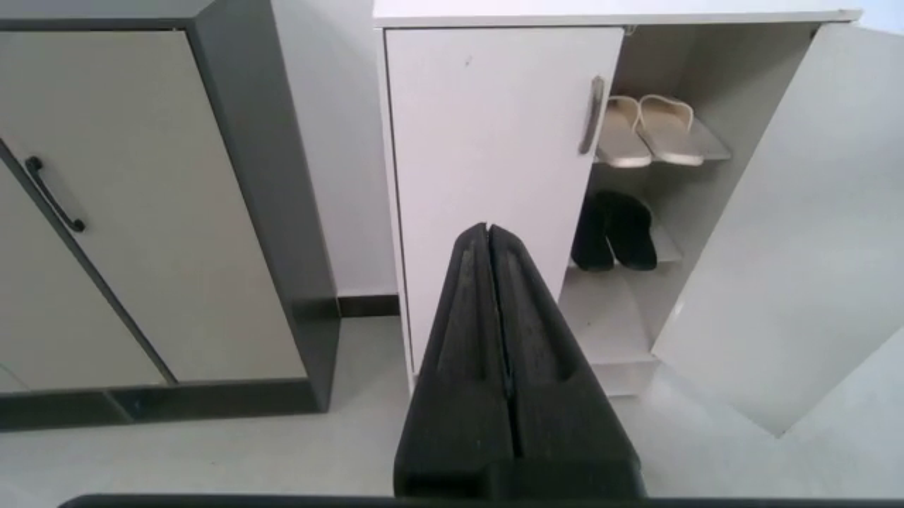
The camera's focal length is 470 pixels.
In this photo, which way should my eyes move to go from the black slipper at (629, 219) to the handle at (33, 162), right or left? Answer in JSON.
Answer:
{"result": "left"}
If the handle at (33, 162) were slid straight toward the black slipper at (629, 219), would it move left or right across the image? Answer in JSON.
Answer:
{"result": "right"}
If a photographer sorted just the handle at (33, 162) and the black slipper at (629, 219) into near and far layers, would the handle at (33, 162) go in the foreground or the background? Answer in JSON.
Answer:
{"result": "the foreground"}
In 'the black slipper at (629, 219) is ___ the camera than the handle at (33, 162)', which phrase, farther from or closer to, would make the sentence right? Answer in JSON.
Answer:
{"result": "farther from"}
